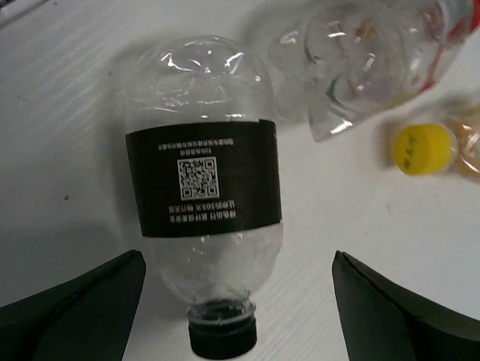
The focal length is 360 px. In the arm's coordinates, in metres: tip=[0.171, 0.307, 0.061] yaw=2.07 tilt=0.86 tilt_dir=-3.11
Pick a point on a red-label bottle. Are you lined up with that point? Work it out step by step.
Red-label bottle: at (370, 50)
Spot straight below the gripper: (237, 260)
Gap right in the image: about 0.055 m
Gap up in the image: about 0.088 m
Image right, in the arm's axes = (cos(yaw), sin(yaw)) = (cos(2.07), sin(2.07)) = (-0.479, 0.878)
Image up, in the arm's axes = (-sin(yaw), cos(yaw)) = (-0.878, -0.479)
Move = gap right * image right + gap up * image up = 0.055 * (-0.479, 0.878) + 0.088 * (-0.878, -0.479) = (-0.104, 0.006) m
New position = tip + move = (0.171, 0.307) + (-0.104, 0.006) = (0.067, 0.313) m
Distance to move = sqrt((-0.104)^2 + 0.006^2) = 0.104 m
Lined up (within 0.02 m)? 0.104 >= 0.02, so no
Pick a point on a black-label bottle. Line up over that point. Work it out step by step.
Black-label bottle: at (204, 178)
Spot straight below the gripper: (237, 260)
Gap right in the image: about -0.015 m
Gap up in the image: about 0.035 m
Image right, in the arm's axes = (cos(yaw), sin(yaw)) = (cos(2.07), sin(2.07)) = (-0.479, 0.878)
Image up, in the arm's axes = (-sin(yaw), cos(yaw)) = (-0.878, -0.479)
Move = gap right * image right + gap up * image up = -0.015 * (-0.479, 0.878) + 0.035 * (-0.878, -0.479) = (-0.024, -0.030) m
New position = tip + move = (0.171, 0.307) + (-0.024, -0.030) = (0.147, 0.277) m
Distance to move = sqrt((-0.024)^2 + (-0.030)^2) = 0.038 m
Already lined up (within 0.02 m)? 0.038 >= 0.02, so no
